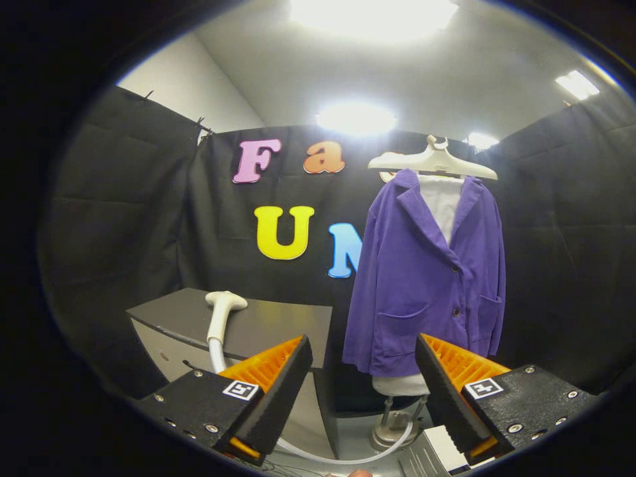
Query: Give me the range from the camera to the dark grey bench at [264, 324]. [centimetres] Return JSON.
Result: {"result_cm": 47.5}
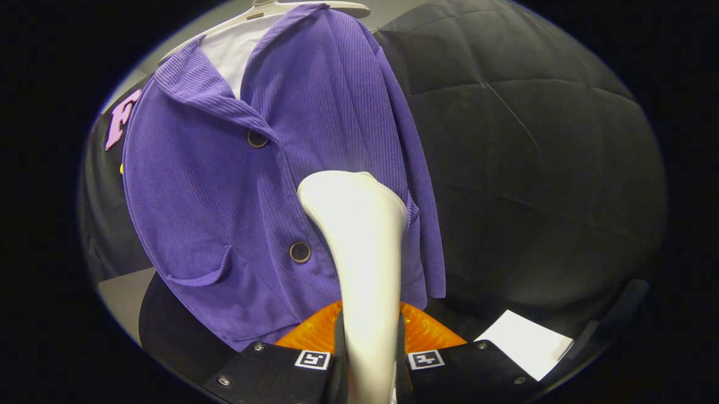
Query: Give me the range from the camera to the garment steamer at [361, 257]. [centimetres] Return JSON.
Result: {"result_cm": 11.6}
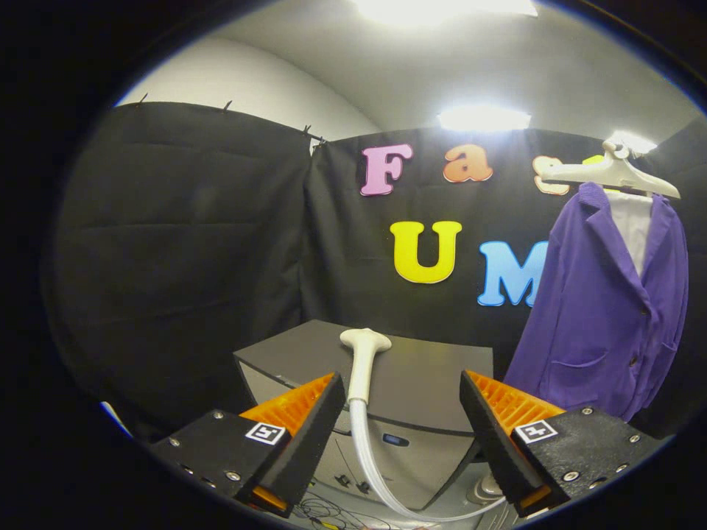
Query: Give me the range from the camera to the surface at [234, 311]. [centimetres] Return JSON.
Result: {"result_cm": 94.3}
